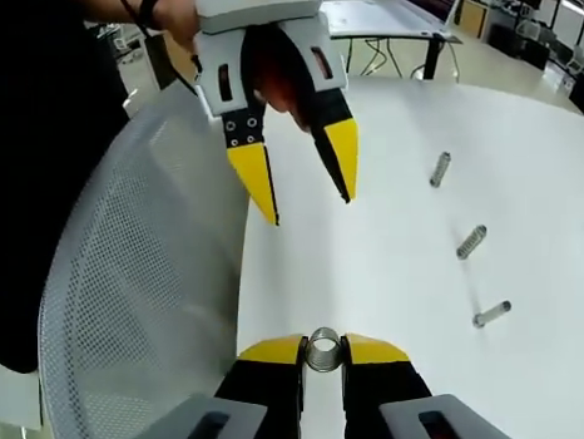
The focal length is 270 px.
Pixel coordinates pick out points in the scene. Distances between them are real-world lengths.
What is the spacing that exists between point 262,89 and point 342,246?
0.629ft

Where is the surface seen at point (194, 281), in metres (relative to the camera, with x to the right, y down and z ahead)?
(-0.119, 0.075, 0.303)

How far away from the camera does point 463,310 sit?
232 millimetres

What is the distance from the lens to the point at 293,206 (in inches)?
13.28

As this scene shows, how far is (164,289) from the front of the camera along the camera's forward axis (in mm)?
266

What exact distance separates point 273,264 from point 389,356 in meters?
0.220

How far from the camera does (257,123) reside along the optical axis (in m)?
0.141

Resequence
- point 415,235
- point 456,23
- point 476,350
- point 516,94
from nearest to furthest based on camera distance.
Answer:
point 476,350 < point 415,235 < point 516,94 < point 456,23

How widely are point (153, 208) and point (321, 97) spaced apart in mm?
218

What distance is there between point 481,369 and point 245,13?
1.190ft

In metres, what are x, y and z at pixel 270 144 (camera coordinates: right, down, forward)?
(-0.036, -0.119, 0.414)

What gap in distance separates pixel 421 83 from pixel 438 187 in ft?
1.119

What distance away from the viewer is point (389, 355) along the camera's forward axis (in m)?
0.082

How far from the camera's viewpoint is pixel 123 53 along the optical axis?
335.6 cm

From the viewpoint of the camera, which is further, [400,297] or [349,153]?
[400,297]

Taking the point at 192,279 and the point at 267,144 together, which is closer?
the point at 192,279

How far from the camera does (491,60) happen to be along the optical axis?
7.957ft

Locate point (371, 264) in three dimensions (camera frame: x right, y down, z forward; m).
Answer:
(0.087, 0.049, 0.280)

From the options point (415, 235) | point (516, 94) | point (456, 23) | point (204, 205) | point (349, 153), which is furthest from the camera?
point (456, 23)

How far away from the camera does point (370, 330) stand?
0.784 feet

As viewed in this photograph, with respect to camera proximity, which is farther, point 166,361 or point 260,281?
point 260,281

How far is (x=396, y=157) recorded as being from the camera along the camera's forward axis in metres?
0.370

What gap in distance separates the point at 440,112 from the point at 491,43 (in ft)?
15.499
